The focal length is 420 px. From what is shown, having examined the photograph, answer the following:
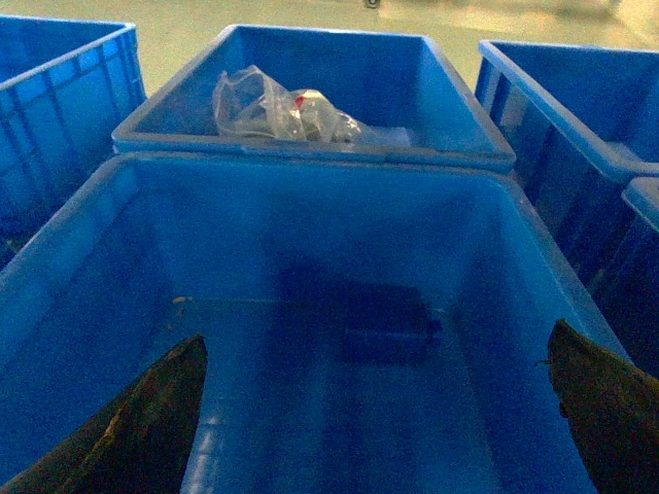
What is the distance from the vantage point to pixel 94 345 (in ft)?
0.969

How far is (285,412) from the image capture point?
348mm

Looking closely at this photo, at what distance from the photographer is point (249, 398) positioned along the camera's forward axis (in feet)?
1.165

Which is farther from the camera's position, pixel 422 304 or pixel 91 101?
pixel 91 101

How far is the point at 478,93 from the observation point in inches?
28.32

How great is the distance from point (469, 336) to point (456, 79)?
337mm

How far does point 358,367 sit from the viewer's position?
1.248 ft

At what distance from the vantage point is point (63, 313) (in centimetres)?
25.9

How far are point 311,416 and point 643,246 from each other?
30.2cm

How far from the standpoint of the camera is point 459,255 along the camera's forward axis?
38.0 centimetres

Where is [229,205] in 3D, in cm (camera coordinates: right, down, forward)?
(-9.7, -4.3, 36.5)

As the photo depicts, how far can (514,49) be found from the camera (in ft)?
2.279

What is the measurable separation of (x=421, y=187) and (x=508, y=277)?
0.338 ft

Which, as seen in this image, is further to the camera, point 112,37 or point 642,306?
point 112,37

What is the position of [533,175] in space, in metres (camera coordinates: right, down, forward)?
(0.247, -0.100, 0.524)

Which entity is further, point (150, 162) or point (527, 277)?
point (150, 162)

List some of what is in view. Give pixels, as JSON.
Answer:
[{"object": "crumpled clear plastic bag", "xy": [284, 108]}]

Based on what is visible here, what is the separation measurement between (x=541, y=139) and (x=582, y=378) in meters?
0.494
